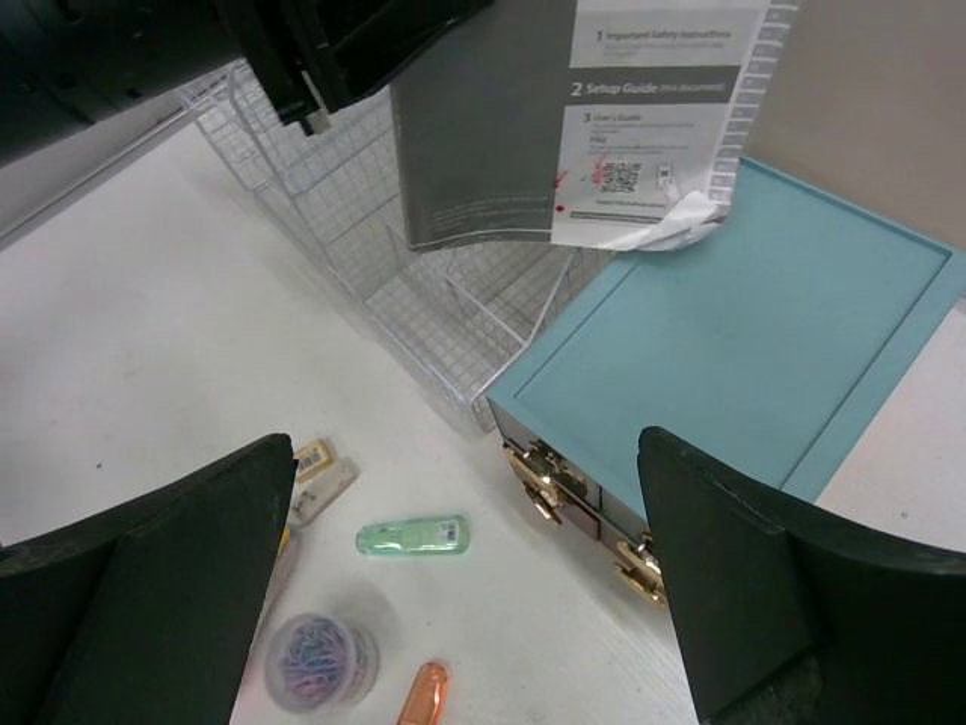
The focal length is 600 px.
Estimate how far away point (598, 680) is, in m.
0.39
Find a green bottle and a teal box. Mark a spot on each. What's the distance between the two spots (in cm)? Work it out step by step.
Green bottle: pixel (444, 535), depth ≈ 43.4 cm
Teal box: pixel (759, 340), depth ≈ 32.1 cm
Gap across the image ≈ 22.5 cm
Depth gap = 43.4 − 32.1 = 11.3 cm
Total distance = √(gap across the image² + depth gap²) = √(22.5² + 11.3²) = 25.2 cm
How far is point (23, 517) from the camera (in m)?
0.52
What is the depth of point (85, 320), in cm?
61.4
